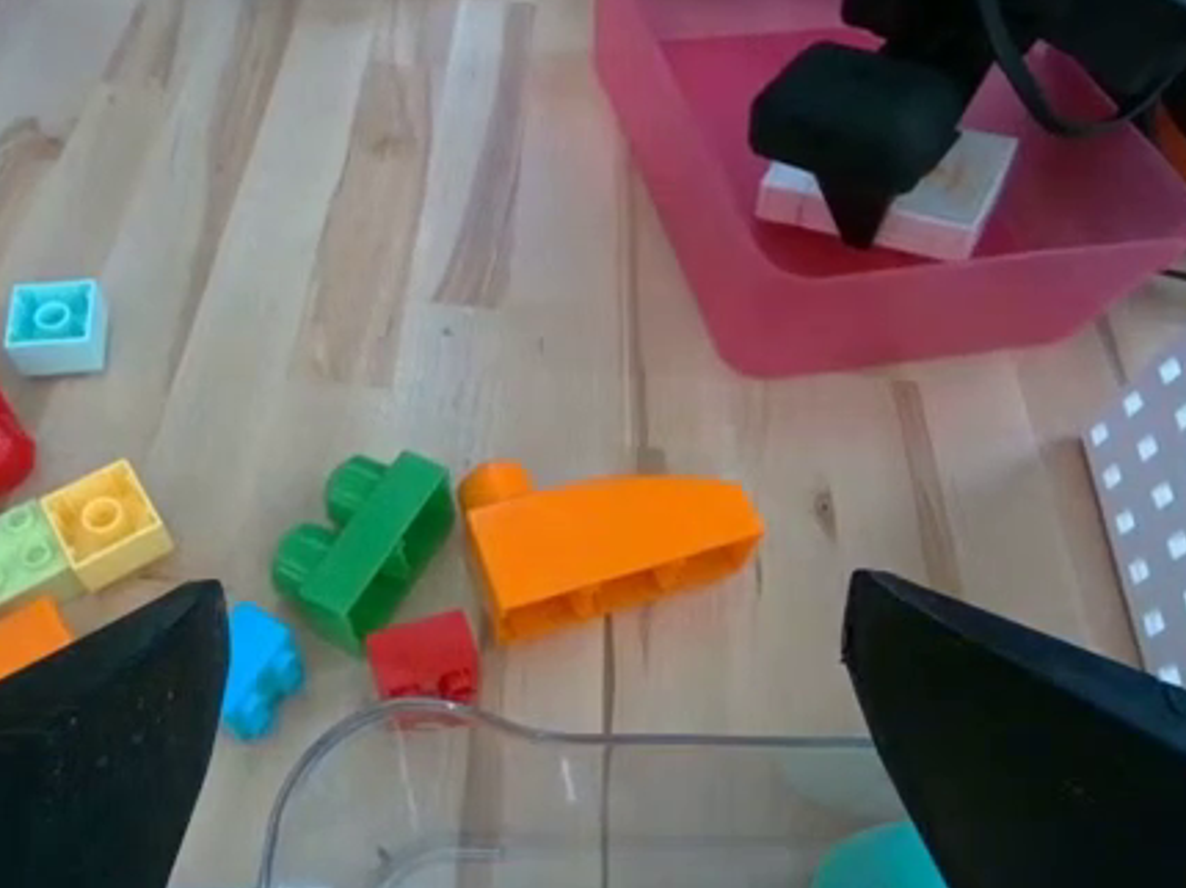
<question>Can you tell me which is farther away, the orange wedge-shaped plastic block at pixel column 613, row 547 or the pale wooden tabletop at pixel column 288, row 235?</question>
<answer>It's the pale wooden tabletop.</answer>
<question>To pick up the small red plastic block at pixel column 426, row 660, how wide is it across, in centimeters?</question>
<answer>Probably around 3.2 cm.</answer>
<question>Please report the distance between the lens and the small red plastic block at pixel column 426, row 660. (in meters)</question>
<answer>Depth: 0.274 m.</answer>
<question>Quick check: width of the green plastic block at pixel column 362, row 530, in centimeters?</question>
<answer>About 4.1 cm, judging by the image.</answer>
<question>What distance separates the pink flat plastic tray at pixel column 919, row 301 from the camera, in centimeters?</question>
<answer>Depth: 33.8 cm.</answer>
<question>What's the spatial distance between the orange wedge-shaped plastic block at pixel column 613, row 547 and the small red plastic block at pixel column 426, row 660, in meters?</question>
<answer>My estimate is 0.072 m.</answer>
